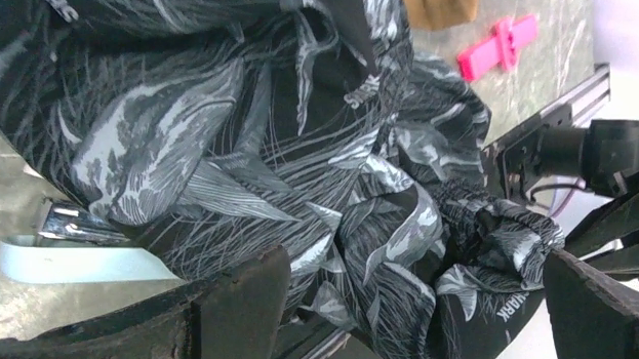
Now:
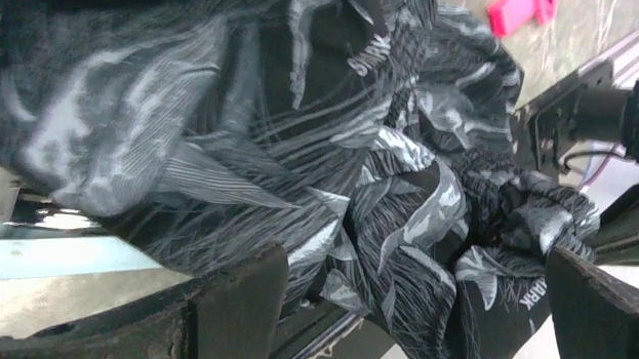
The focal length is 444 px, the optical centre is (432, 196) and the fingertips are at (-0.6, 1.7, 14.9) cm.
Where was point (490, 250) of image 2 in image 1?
[471, 268]
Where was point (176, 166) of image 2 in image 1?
[197, 182]
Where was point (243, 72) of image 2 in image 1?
[256, 104]
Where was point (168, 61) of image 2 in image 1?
[193, 94]
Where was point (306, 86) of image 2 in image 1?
[307, 116]
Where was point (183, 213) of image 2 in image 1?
[199, 224]
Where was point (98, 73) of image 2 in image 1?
[135, 103]
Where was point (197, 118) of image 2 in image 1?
[216, 141]
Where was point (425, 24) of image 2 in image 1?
[403, 68]
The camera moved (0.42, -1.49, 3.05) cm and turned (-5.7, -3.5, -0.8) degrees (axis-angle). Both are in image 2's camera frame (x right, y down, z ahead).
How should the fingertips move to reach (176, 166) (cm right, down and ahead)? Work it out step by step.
In image 1: (197, 182)
Lens distortion: small
Without the rotation = (197, 182) rotated by (5.7, 3.5, 0.8) degrees = (229, 136)
Parallax in x = 229 − 176 = 53 px
Pixels from centre = 229 − 432 = -203 px
Depth = (focal length × move right − pixels from centre × move ahead) ÷ parallax = (444 × 0.42 − (-203) × 3.05) ÷ 53 = (186.48 − (-619.15)) ÷ 53 = 805.63 ÷ 53 = 15.2 cm
Right of the camera = (x − centre x) × depth ÷ focal length = (176 − 432) × 15.2 ÷ 444 = -8.8 cm
Down from the camera = (y − centre y) × depth ÷ focal length = (166 − 196) × 15.2 ÷ 444 = -1.0 cm
From the fingertips = (right, down, depth) − fingertips = (-8.8, -1.0, 15.2) − (-0.6, 1.7, 14.9) = (-8.2, -2.7, 0.3) cm
Between the fingers? no
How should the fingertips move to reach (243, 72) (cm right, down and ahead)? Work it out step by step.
In image 1: (256, 104)
Lens distortion: small
Without the rotation = (256, 104) rotated by (5.7, 3.5, 0.8) degrees = (284, 57)
Parallax in x = 284 − 243 = 41 px
Pixels from centre = 284 − 432 = -148 px
Depth = (focal length × move right − pixels from centre × move ahead) ÷ parallax = (444 × 0.42 − (-148) × 3.05) ÷ 41 = (186.48 − (-451.4)) ÷ 41 = 637.88 ÷ 41 = 15.6 cm
Right of the camera = (x − centre x) × depth ÷ focal length = (243 − 432) × 15.6 ÷ 444 = -6.6 cm
Down from the camera = (y − centre y) × depth ÷ focal length = (72 − 196) × 15.6 ÷ 444 = -4.4 cm
From the fingertips = (right, down, depth) − fingertips = (-6.6, -4.4, 15.6) − (-0.6, 1.7, 14.9) = (-6.0, -6.1, 0.7) cm
Between the fingers? no
